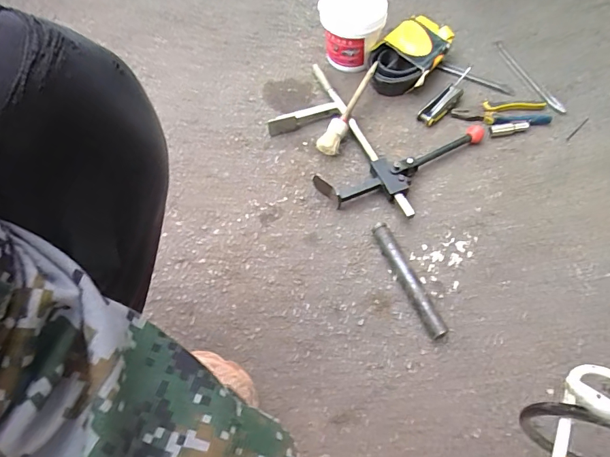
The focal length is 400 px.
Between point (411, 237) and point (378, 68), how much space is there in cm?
34.5

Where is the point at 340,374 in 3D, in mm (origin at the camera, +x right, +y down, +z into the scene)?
(52, 210, 577)

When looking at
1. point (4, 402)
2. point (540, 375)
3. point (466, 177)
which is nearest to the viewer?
point (4, 402)

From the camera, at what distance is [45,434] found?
203 millimetres

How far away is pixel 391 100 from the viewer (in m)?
0.806

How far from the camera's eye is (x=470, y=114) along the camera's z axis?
770mm

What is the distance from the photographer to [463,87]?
81.5cm

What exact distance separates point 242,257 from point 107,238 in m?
0.431

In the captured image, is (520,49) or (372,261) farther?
(520,49)

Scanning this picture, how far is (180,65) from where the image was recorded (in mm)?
872

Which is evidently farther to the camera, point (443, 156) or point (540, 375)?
point (443, 156)

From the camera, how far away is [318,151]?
0.754 m

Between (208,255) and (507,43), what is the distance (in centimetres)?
78.2

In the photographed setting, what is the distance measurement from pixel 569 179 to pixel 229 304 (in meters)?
0.639

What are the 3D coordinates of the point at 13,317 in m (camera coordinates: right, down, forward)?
(-0.128, 0.039, 0.191)

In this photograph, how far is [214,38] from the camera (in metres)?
0.895

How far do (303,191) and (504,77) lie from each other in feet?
1.627

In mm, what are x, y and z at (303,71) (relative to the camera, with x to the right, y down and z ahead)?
(0, -332, 857)

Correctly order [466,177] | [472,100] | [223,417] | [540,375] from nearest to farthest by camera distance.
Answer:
1. [223,417]
2. [540,375]
3. [466,177]
4. [472,100]

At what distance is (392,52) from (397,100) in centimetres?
9.4

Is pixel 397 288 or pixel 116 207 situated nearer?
pixel 116 207

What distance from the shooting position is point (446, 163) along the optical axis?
0.741 metres

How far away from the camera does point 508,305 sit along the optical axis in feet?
1.982
